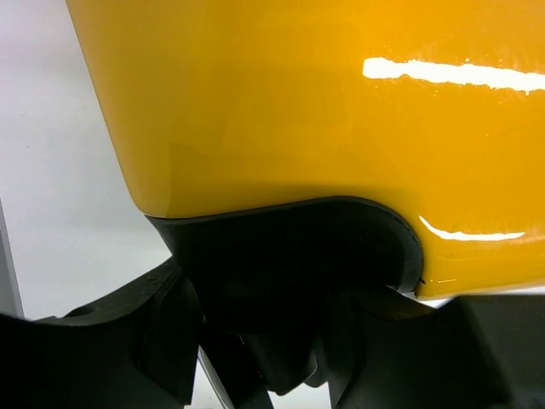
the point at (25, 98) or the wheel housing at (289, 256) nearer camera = wheel housing at (289, 256)
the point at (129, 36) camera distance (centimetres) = 7
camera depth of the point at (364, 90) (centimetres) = 8
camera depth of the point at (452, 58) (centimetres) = 8
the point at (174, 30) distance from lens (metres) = 0.07
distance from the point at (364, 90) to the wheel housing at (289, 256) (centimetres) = 5
